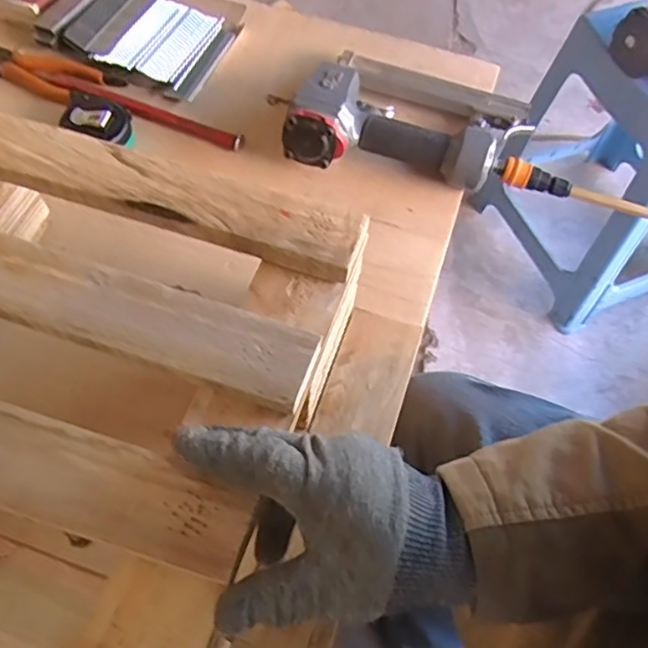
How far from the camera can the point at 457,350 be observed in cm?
117.6

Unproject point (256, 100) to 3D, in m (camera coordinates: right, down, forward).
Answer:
(-0.070, -0.232, 0.661)

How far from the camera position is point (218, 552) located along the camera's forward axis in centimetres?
31.2

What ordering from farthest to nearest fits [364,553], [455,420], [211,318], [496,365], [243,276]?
1. [496,365]
2. [455,420]
3. [243,276]
4. [211,318]
5. [364,553]

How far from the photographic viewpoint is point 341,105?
1.917 ft

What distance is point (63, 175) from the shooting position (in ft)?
1.42

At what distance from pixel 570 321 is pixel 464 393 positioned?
650 millimetres

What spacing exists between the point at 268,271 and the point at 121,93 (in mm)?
350

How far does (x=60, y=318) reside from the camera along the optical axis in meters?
0.38

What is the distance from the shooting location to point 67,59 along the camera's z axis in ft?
2.17

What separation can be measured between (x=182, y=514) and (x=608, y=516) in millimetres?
217

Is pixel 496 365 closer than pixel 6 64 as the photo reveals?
No

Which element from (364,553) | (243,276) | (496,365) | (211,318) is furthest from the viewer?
(496,365)

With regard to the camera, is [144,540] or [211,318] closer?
[144,540]

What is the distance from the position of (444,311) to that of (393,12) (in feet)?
2.80

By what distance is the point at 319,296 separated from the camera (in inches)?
16.35

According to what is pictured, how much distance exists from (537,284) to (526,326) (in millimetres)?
96

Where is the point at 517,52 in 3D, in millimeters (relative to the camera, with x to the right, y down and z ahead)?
(462, -646, 1485)

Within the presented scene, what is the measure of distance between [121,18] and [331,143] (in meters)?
0.29

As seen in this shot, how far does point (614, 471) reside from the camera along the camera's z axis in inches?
12.63

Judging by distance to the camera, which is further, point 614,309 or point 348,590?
point 614,309

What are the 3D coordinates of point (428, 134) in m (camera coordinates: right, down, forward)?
(0.099, -0.180, 0.593)

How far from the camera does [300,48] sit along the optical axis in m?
0.70
